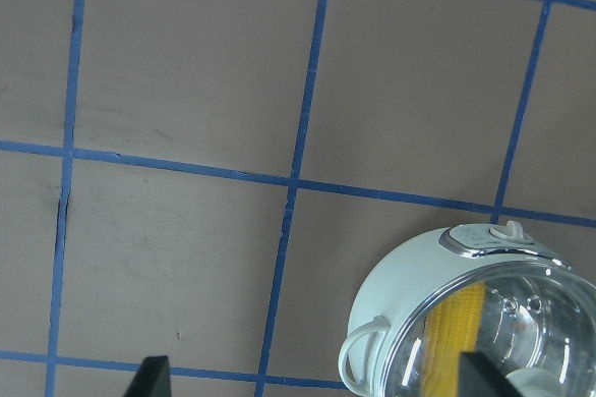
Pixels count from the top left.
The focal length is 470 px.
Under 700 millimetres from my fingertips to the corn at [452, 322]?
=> yes
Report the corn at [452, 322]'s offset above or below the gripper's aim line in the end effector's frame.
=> down by 99 millimetres
